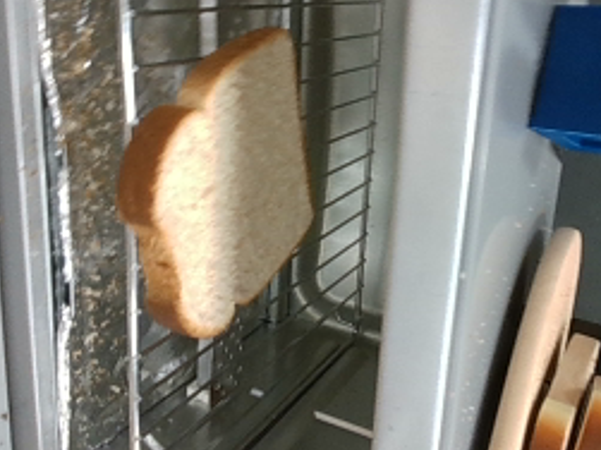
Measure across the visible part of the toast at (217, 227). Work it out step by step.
Physical size ~ 10.7 cm
Opposite edges: (198, 64), (229, 326)
Size in the image = sqrt((229 - 198)**2 + (326 - 64)**2) = 264 px
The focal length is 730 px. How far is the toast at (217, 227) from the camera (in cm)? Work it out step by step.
Distance = focal length * physical size / size in the image = 730 * 10.7 / 264 = 29.6 cm
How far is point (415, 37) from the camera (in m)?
0.220
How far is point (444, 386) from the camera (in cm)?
25.2
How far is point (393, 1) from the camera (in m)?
0.429
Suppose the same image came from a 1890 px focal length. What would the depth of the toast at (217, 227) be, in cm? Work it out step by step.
Distance = focal length * physical size / size in the image = 1890 * 10.7 / 264 = 76.6 cm
